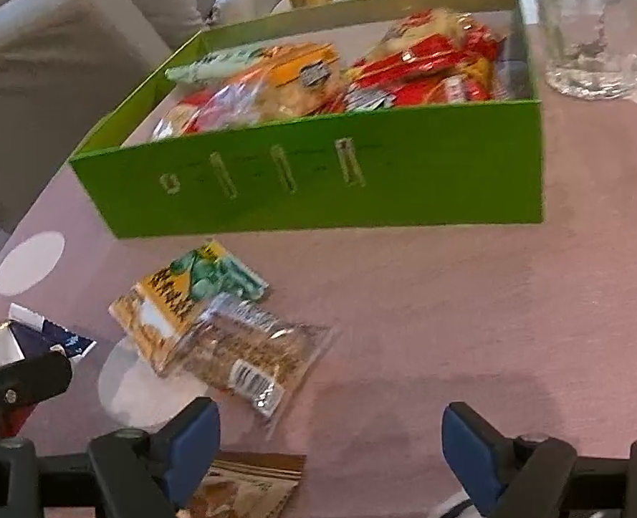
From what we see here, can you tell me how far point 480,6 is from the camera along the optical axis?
36.6 cm

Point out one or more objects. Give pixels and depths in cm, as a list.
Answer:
- brown packet (246,505): 18.1 cm

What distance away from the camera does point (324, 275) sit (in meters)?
0.27

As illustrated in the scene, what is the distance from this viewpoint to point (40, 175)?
782 mm

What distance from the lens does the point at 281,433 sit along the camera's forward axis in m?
0.21

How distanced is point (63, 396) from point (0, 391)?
0.10m

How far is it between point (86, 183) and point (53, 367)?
0.16 metres

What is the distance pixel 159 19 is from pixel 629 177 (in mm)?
621

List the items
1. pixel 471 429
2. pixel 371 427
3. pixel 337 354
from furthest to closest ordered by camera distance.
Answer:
pixel 337 354
pixel 371 427
pixel 471 429

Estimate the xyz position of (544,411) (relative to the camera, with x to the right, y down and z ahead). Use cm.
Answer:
(8.5, 5.7, 18.2)

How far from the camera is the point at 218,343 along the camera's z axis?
0.22 metres

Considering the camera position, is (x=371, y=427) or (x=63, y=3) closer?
(x=371, y=427)

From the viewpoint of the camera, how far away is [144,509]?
0.217ft

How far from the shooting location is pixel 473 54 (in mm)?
285

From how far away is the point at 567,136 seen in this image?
0.30 meters

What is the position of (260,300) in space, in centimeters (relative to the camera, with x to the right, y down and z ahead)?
(-3.0, 2.1, 27.1)

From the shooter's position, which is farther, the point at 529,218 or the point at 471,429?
the point at 529,218

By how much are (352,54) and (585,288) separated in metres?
0.27
